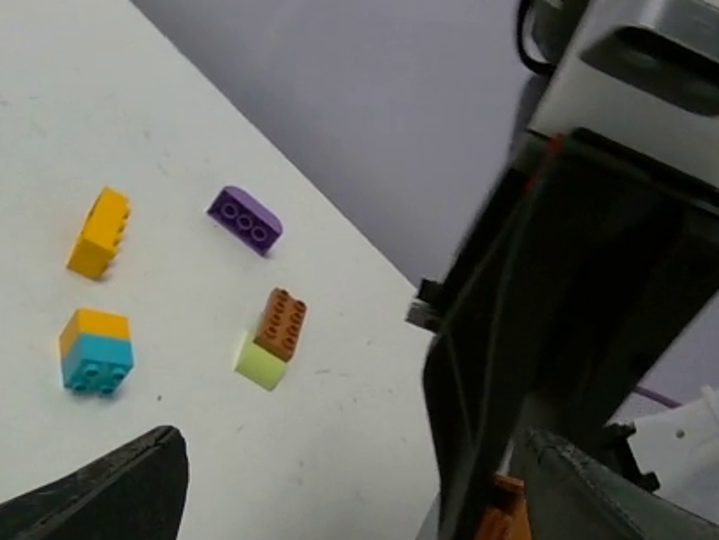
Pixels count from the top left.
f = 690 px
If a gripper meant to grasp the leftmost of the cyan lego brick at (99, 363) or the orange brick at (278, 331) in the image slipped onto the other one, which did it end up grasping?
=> The orange brick.
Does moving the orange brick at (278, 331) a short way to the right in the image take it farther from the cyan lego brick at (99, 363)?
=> Yes.
